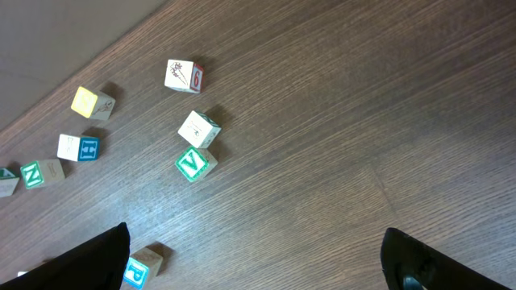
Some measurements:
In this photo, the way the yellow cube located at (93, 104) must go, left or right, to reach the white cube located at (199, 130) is right.
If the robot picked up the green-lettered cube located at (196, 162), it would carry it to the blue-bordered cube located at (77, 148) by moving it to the left in the frame.
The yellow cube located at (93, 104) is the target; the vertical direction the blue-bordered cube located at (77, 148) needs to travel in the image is up.
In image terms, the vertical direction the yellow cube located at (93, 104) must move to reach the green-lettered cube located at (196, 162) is down.
